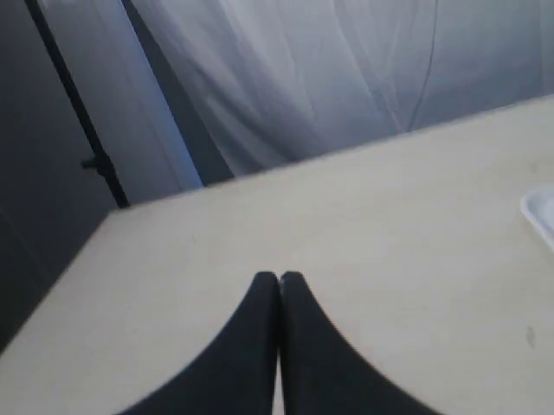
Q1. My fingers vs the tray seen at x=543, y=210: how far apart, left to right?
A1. 0.263 m right

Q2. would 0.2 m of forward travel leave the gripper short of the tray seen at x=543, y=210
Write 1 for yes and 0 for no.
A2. 1

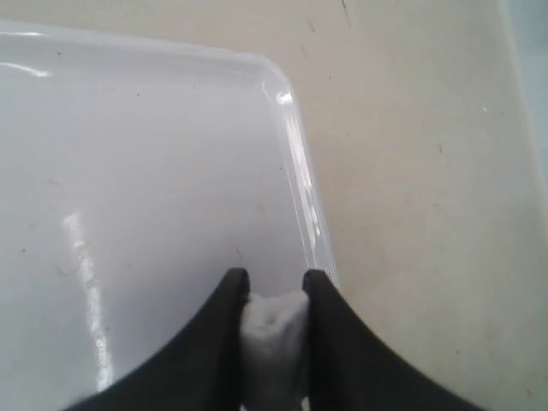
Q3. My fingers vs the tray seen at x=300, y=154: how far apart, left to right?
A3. 0.016 m right

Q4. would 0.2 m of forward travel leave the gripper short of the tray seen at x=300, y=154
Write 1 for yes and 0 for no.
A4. 0

